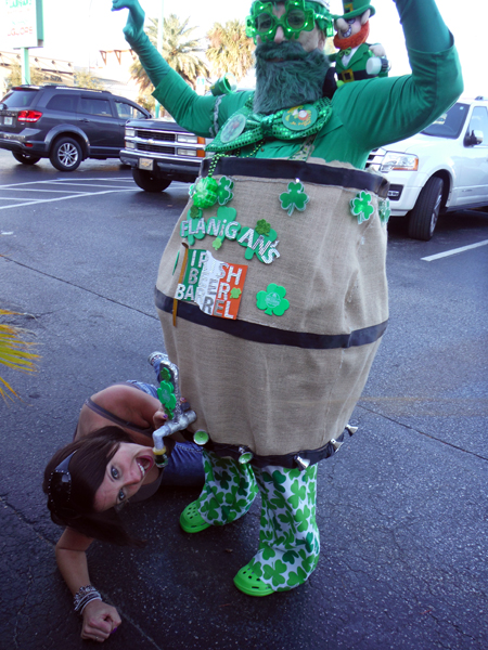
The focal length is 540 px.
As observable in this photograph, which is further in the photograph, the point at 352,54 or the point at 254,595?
the point at 254,595

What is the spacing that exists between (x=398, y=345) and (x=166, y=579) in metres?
2.60

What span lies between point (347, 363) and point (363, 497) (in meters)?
1.06

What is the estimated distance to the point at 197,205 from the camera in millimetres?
1529

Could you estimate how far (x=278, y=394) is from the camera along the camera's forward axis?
1.51m

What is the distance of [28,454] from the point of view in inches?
96.7

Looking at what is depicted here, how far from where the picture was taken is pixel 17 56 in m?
37.2

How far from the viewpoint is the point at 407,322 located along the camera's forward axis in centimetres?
438

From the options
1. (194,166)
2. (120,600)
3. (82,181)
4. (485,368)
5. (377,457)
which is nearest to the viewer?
(120,600)

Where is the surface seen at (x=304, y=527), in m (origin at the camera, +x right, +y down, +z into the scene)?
(0.19, 0.64, 1.72)

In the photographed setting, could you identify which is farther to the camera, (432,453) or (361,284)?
(432,453)

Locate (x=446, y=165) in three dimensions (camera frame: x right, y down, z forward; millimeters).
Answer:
(2562, -2026, 6879)

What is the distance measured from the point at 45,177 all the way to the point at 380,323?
10580 millimetres

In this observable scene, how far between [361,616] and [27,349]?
2.39 m

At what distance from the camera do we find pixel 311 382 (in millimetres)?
1516

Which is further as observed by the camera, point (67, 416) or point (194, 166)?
point (194, 166)

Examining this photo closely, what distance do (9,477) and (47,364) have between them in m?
1.08

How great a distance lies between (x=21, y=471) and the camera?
92.5 inches

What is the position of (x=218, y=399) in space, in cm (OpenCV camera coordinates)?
(-7, 22, 159)

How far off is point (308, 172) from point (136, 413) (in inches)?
44.8

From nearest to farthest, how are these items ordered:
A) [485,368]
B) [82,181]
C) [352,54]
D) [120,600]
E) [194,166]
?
[352,54], [120,600], [485,368], [194,166], [82,181]

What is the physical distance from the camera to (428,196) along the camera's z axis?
6.77m

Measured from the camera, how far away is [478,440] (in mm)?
2818
